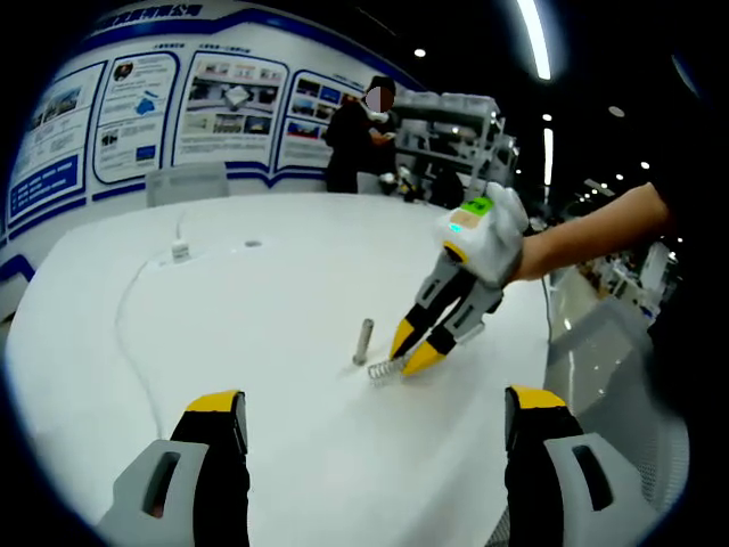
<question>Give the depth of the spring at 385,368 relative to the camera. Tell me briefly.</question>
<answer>Looks like 10.1 inches.</answer>
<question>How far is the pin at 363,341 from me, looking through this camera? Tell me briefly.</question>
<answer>9.8 inches.</answer>
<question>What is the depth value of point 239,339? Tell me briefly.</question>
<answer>Approximately 9.9 inches.</answer>
